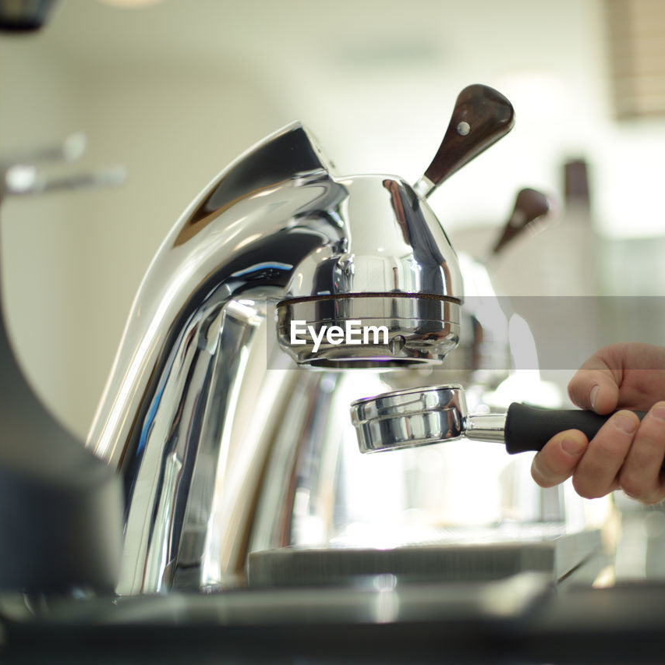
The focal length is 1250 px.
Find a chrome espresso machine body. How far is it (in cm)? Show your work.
Location: (247, 354)
Edge pixels: (119, 589), (470, 86)
Size in the image = sqrt((470 - 119)^2 + (589 - 86)^2) = 613 px
Real size: about 34.1 cm
Depth = focal length * real size / size in the image = 1250 * 34.1 / 613 = 69.5 cm
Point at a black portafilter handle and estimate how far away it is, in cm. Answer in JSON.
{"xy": [589, 422], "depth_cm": 75.4}
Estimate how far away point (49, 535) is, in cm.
63.1
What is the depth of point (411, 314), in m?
0.674
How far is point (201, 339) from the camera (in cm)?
70.9
